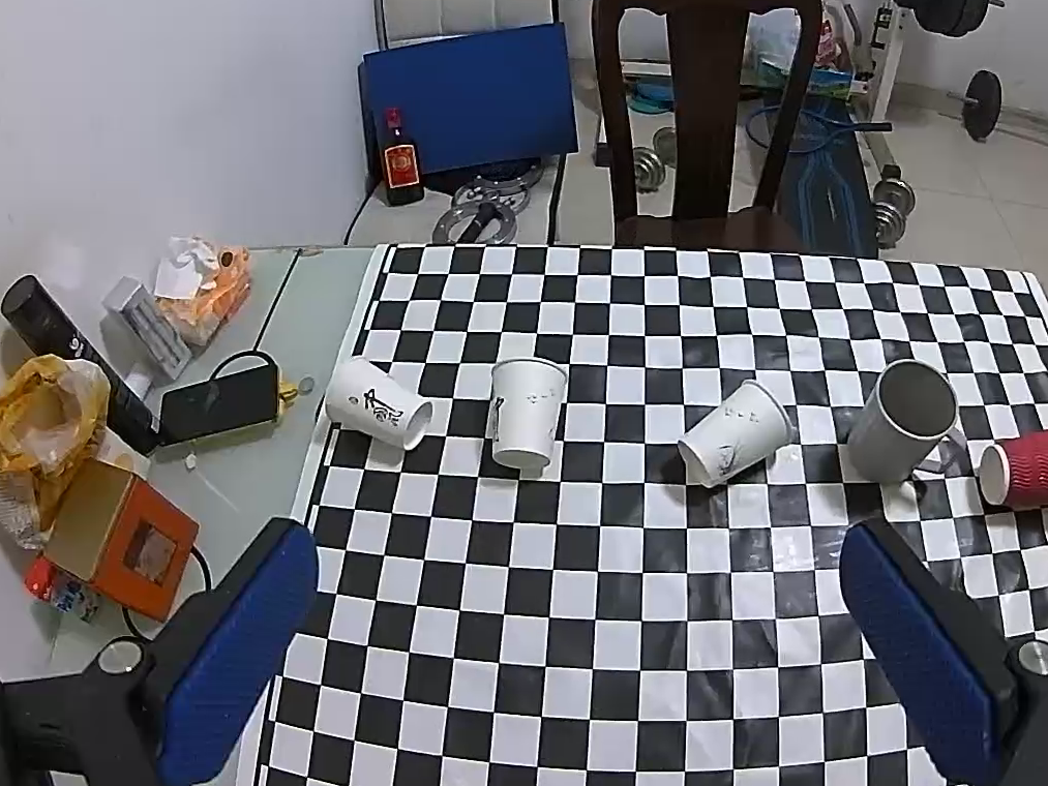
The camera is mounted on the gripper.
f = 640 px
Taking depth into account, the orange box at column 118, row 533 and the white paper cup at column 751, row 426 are 55cm apart.
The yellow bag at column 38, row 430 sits 40cm from the camera.
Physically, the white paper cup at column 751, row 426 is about 10cm in length.
